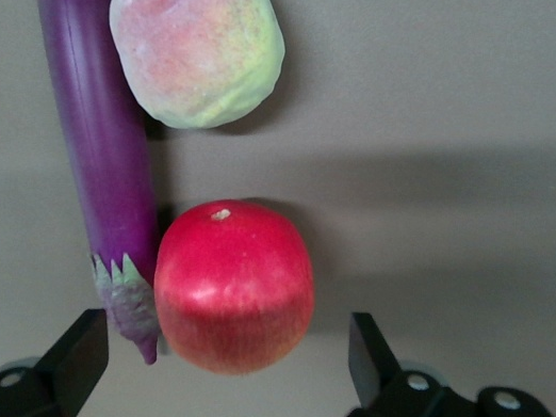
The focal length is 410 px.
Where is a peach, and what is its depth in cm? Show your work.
Pixel: (198, 36)
Edges: (120, 59), (271, 6)
Size in the image = sqrt((271 - 120)^2 + (59 - 6)^2) = 160 px
Actual size ≈ 6.4 cm
Distance from the camera = focal length * actual size / size in the image = 410 * 6.4 / 160 = 16.4 cm
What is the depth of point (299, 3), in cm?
20.5
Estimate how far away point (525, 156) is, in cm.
19.7
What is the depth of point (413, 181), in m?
0.208
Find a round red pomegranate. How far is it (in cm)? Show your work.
Pixel: (233, 278)
Edges: (234, 199), (234, 373)
Size in the image = 373 - 199 = 174 px
Actual size ≈ 7.4 cm
Distance from the camera = focal length * actual size / size in the image = 410 * 7.4 / 174 = 17.4 cm
